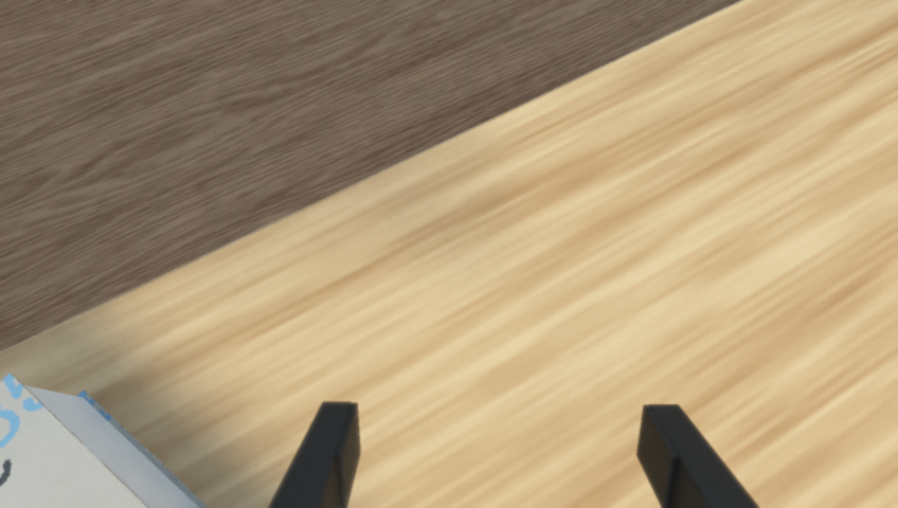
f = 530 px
I need the distance between the fingertips and the surface at column 137, row 354. [mm]
The separation between the fingertips and the surface at column 137, row 354 measures 130 mm.
For alignment with the surface at column 580, row 158, how much vertical motion in the tool frame does the gripper need? [mm]
In the wrist camera image, the vertical offset of the surface at column 580, row 158 from the gripper's pointing line is 41 mm up.
Distance the end effector must still advance to draw even with the surface at column 580, row 158? [mm]
The surface at column 580, row 158 lies ahead of the gripper tips, along the gripper axis, by 113 mm.
How far is the surface at column 580, row 158 displaced sideways from the gripper fingers? [mm]
For the fingers to line up with the surface at column 580, row 158, the hand should shift 40 mm to the right.
What's the horizontal offset of the surface at column 2, row 352 from the tool tip in this view? [mm]
The lateral move that lines the hand up with the surface at column 2, row 352 is 159 mm to the left.
How far does the hand have to reach forward to get level with the surface at column 2, row 352? [mm]
The fingertips would draw even with the surface at column 2, row 352 after a forward move of 58 mm.
